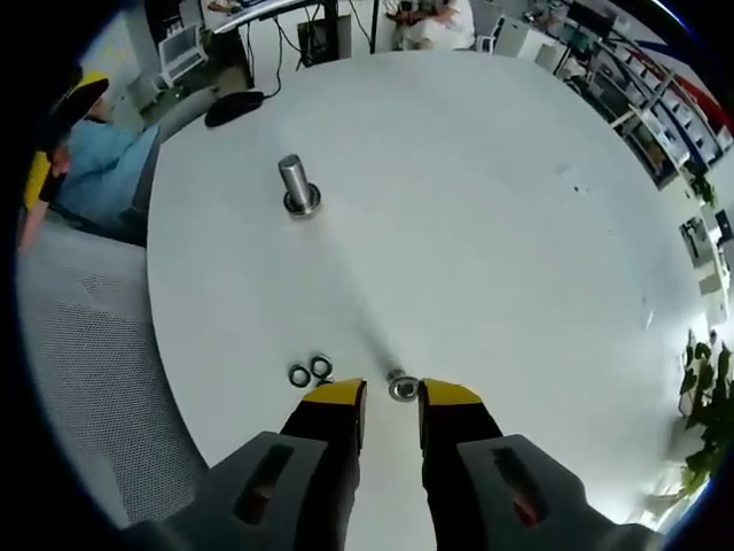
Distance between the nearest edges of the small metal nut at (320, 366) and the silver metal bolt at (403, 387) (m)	0.045 metres
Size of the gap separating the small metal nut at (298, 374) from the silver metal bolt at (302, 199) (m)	0.133 metres
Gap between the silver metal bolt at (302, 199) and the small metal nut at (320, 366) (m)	0.127 metres
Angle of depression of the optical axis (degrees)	72°
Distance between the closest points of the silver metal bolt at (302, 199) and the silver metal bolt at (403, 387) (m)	0.158 metres
